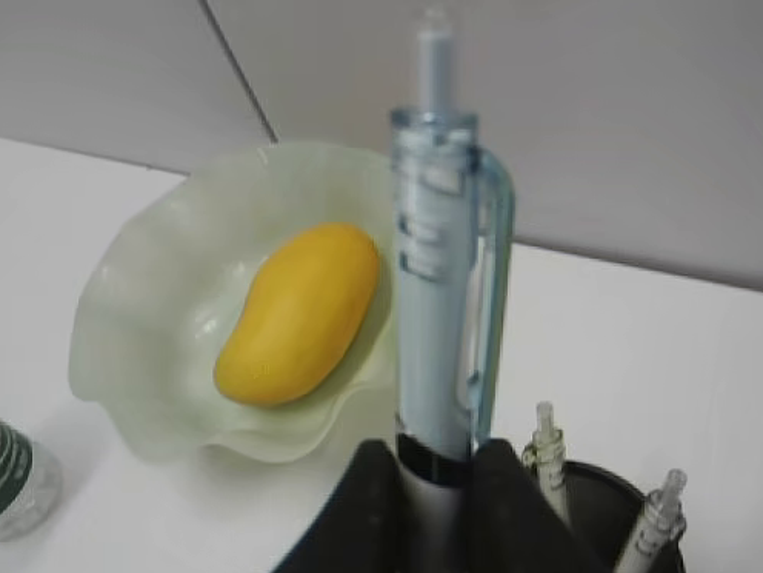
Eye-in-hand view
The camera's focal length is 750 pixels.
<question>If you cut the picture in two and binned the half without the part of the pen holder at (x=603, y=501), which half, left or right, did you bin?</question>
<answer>left</answer>
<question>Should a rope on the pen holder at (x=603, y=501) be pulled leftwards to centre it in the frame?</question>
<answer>yes</answer>
